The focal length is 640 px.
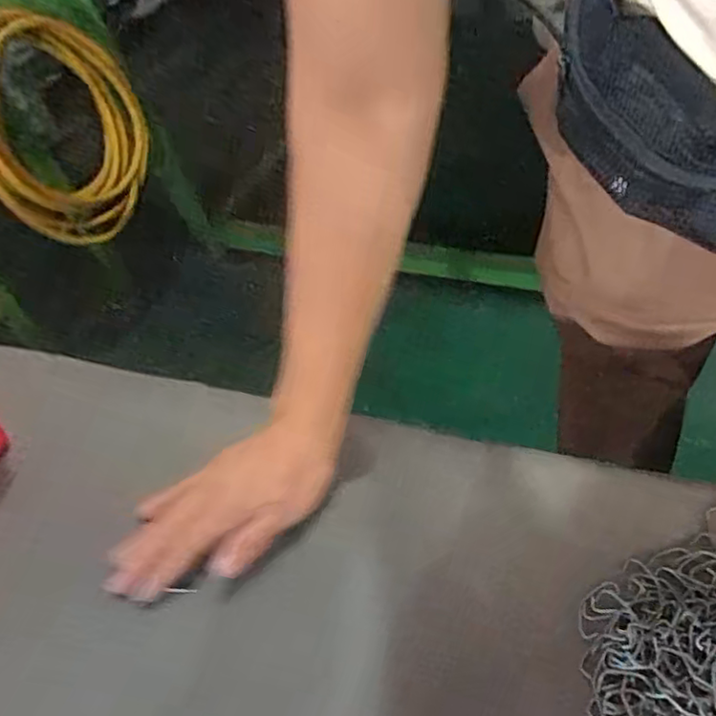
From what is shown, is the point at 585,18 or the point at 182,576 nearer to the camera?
the point at 585,18

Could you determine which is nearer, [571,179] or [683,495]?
[683,495]

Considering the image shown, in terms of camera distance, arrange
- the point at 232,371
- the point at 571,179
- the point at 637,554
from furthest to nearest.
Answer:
the point at 232,371 > the point at 571,179 > the point at 637,554

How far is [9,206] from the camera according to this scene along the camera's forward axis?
55.43 inches

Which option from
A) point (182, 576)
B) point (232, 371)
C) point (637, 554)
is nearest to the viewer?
point (637, 554)

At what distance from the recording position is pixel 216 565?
415mm

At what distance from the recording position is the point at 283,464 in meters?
0.433

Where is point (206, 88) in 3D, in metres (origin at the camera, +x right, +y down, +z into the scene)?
(-0.316, -0.601, 1.713)

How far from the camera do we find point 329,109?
380 mm

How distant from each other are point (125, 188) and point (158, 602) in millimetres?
1300

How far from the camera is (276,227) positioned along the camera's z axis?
186.8cm

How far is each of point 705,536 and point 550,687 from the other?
137 mm

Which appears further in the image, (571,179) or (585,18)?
(571,179)

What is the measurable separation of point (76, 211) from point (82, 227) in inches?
3.96

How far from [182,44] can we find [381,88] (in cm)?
143.1

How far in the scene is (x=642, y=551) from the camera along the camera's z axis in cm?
36.1

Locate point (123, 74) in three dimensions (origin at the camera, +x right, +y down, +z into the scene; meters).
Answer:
(-0.433, -0.545, 1.525)

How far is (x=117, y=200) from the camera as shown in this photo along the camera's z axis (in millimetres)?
1615

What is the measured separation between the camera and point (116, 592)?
17.36 inches

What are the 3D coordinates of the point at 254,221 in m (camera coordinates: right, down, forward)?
(-0.236, -0.334, 1.833)

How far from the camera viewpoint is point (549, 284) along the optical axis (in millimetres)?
570

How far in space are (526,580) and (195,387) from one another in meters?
0.326

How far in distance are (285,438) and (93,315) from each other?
1243 mm
